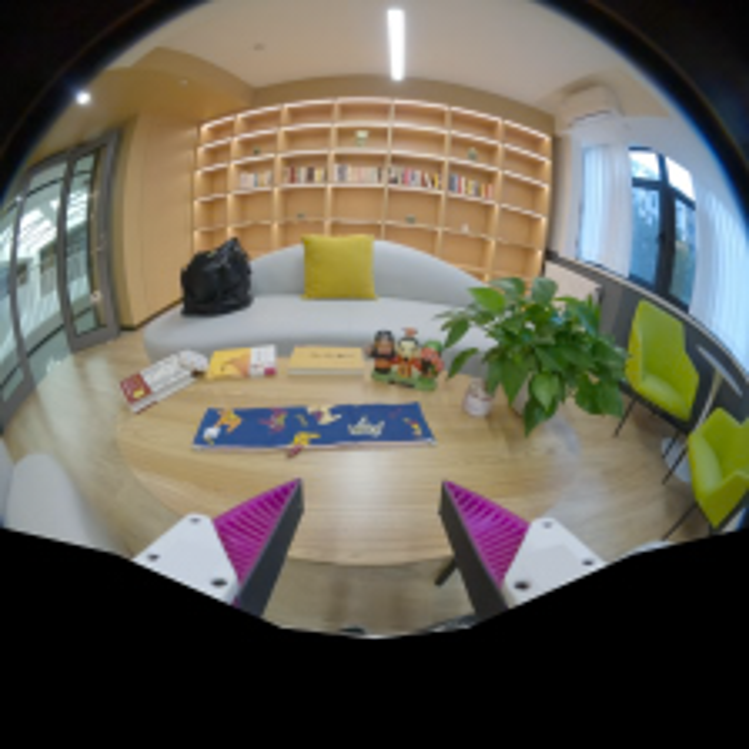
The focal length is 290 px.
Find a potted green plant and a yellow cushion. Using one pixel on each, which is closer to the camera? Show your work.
Potted green plant: pixel (536, 342), depth ~ 49.4 cm
Yellow cushion: pixel (339, 265), depth ~ 152.0 cm
Comparison: 49.4 < 152.0
Closer: potted green plant
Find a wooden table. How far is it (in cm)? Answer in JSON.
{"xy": [352, 496], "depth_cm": 45.6}
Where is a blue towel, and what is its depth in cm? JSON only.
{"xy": [312, 426], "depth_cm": 59.1}
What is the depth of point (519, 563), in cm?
7.1
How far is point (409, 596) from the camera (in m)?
0.662
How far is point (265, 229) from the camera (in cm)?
277.3
